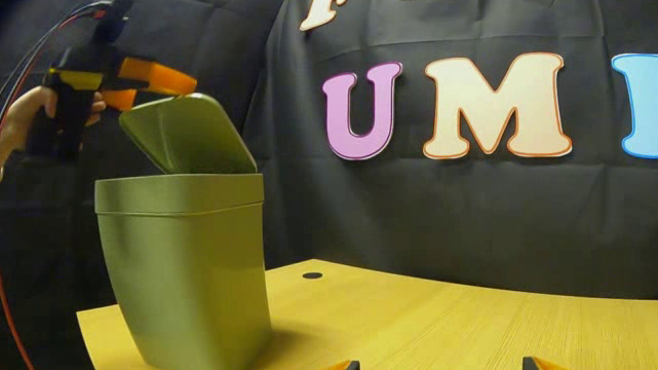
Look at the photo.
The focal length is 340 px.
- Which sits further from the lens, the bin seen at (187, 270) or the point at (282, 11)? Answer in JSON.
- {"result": "point at (282, 11)"}
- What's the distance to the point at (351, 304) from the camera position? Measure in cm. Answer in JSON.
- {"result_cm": 62.4}
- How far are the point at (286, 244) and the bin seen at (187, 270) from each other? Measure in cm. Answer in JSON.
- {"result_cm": 85.9}
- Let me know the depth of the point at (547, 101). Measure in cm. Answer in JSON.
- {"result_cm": 59.3}
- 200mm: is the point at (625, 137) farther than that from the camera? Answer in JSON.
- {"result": true}
